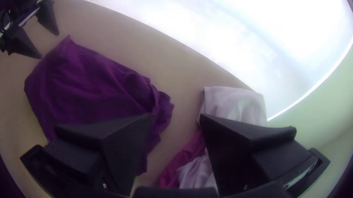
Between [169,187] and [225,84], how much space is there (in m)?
0.30

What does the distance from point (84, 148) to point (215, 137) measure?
74mm

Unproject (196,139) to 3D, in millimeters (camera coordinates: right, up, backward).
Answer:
(36, -102, -212)

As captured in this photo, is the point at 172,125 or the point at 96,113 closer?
the point at 96,113

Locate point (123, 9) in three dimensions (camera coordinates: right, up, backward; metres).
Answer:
(-0.263, 0.376, -0.509)

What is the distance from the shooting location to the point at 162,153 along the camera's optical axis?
0.19 meters

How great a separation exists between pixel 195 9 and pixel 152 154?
52.9 cm

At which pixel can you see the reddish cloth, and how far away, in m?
(184, 157), 0.187 m

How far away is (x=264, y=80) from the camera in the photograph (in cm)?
50.4

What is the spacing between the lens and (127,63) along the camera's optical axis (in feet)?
0.90

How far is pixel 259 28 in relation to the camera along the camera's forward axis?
0.39 m

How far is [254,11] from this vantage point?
358 mm

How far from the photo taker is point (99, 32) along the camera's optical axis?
30.2cm

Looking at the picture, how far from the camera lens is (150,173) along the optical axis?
16.3 centimetres

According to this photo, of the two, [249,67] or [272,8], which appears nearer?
[272,8]

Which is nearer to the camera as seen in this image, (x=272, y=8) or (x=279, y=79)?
(x=272, y=8)

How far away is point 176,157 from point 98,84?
172mm

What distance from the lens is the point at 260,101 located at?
0.24m
